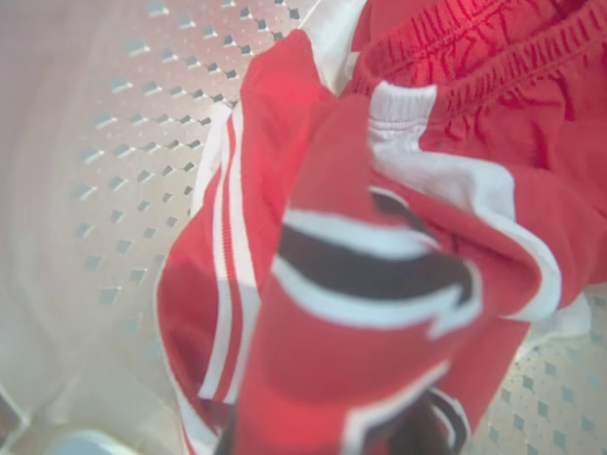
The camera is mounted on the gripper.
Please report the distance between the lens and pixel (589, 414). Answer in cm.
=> 15.2
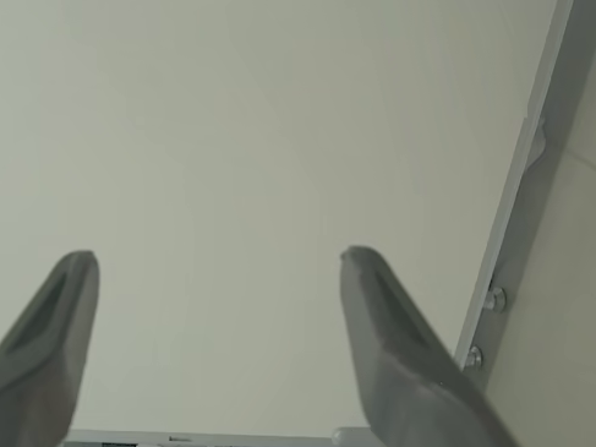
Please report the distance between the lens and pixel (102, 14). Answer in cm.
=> 62.2
